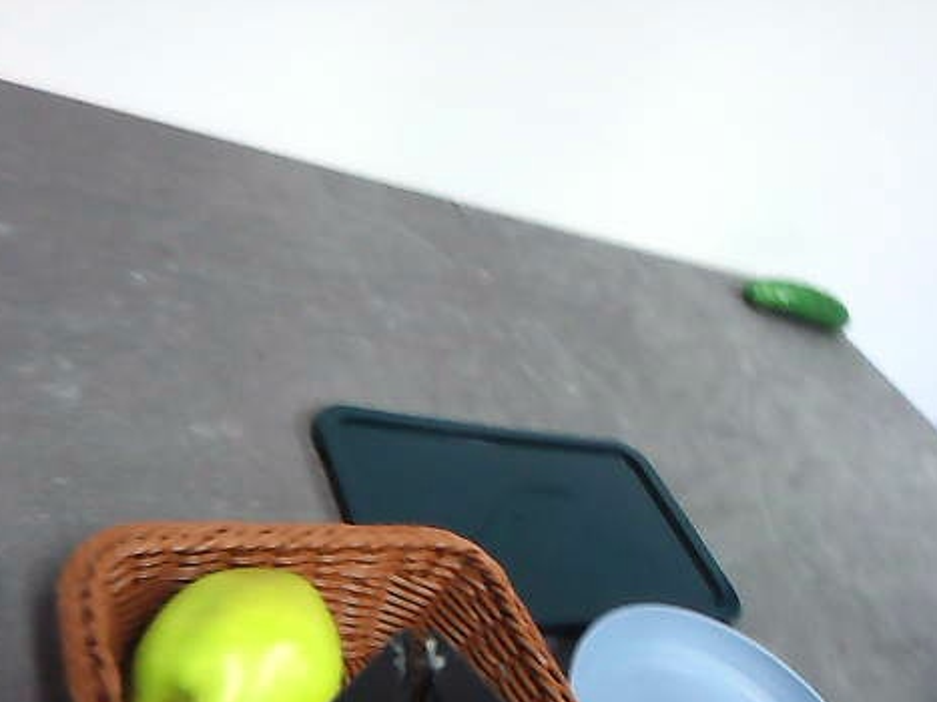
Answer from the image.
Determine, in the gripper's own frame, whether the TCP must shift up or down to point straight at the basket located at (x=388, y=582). In gripper coordinates, the vertical direction toward the basket located at (x=388, y=582) is down.
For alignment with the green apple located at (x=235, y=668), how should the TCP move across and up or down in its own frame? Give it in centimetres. Move 6.0 cm to the left and 9.1 cm down.
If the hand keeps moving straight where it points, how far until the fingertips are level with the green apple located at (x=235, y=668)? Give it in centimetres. About 14.3 cm.
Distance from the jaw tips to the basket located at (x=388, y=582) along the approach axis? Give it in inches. It's 10.0 in.
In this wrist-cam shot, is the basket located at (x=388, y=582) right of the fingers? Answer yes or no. no
